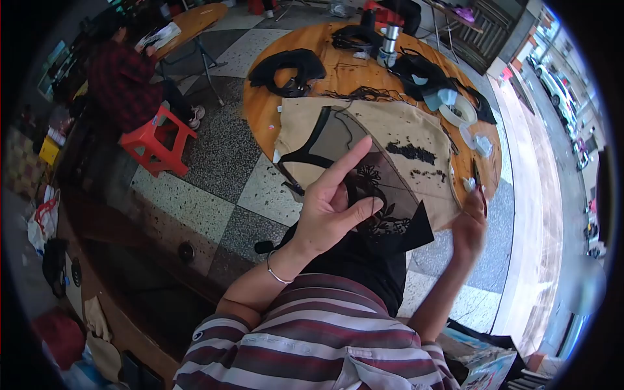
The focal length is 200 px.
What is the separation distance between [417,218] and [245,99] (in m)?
0.53

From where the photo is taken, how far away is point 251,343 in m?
0.17

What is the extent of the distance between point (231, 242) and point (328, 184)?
1.04 m

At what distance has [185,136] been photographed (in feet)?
3.85

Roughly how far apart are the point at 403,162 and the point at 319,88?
307 mm

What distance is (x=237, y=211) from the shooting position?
3.767 feet

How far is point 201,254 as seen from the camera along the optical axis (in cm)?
105.9

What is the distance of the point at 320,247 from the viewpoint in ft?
0.70

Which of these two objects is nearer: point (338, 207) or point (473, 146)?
point (338, 207)

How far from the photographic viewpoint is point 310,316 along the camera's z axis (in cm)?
21.6

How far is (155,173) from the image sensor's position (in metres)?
1.23

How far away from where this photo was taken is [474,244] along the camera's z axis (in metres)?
0.23

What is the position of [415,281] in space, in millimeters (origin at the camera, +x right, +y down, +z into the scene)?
(643, 504, 977)

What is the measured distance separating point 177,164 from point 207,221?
46.1 centimetres

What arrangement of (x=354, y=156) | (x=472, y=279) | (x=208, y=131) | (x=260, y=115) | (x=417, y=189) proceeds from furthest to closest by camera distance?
(x=208, y=131)
(x=472, y=279)
(x=260, y=115)
(x=417, y=189)
(x=354, y=156)

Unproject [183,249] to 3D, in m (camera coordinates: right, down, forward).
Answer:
(-0.784, 0.337, 1.061)

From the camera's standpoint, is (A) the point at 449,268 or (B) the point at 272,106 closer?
(A) the point at 449,268

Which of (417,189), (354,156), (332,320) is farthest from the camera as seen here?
(417,189)

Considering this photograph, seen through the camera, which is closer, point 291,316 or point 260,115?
point 291,316

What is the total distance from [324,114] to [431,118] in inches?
17.00

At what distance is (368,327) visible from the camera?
8.31 inches

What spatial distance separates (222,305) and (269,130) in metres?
0.40

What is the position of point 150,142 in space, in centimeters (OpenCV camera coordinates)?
(-100.0, -34.1, 95.1)
